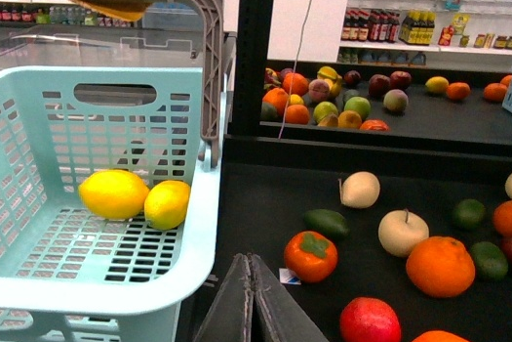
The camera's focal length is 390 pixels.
Determine the physical width of the lemon near 114,194. In centimeters, please. Leave out the unit.
7.8

